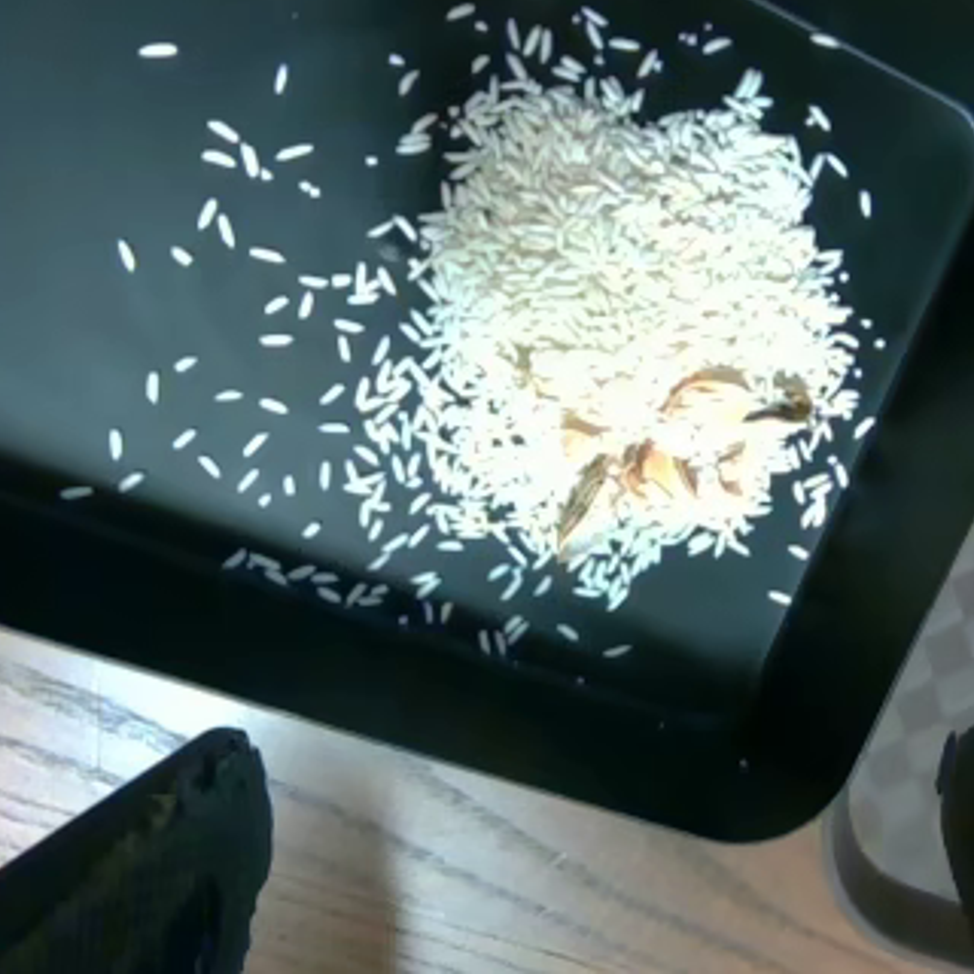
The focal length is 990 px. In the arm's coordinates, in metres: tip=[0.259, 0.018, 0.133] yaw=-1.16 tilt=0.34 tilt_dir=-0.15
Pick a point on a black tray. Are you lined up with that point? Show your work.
Black tray: at (701, 735)
Going straight down, the gripper lands at: (481, 473)
Error right in the image ~ 0.055 m
Error up in the image ~ -0.069 m
Image right, in the arm's axes = (cos(yaw), sin(yaw)) = (cos(-1.16), sin(-1.16)) = (0.399, -0.917)
Image up, in the arm's axes = (-sin(yaw), cos(yaw)) = (0.917, 0.399)
Move = error right * image right + error up * image up = 0.055 * (0.399, -0.917) + (-0.069) * (0.917, 0.399) = (-0.041, -0.078) m
Target = tip + move = (0.259, 0.018) + (-0.041, -0.078) = (0.218, -0.060) m
Length of the move = sqrt((-0.041)**2 + (-0.078)**2) = 0.088 m
Lined up (within 0.02 m)? 0.088 >= 0.02, so no
